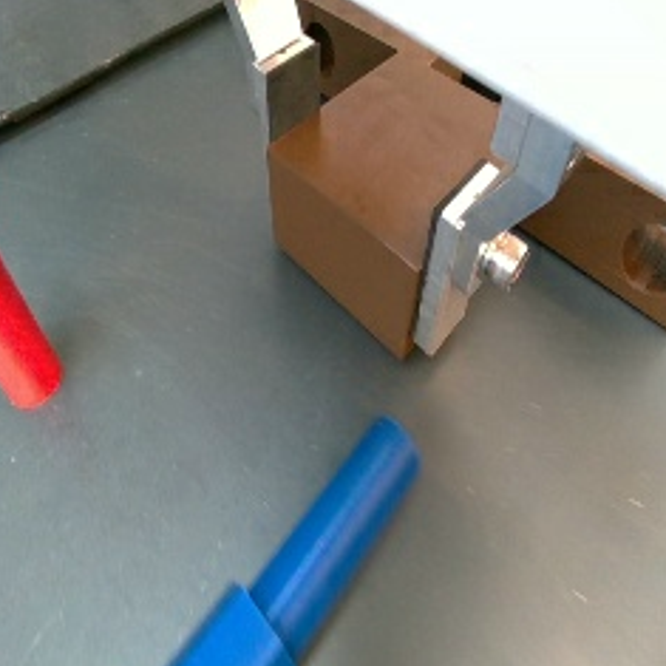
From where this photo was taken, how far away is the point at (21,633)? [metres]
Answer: about 0.100m
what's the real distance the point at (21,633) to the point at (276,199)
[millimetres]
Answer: about 123mm
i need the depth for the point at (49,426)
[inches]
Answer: about 5.0in
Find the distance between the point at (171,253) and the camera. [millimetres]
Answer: about 162mm
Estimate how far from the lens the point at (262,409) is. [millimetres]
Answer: about 131mm
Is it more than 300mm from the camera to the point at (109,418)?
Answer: no
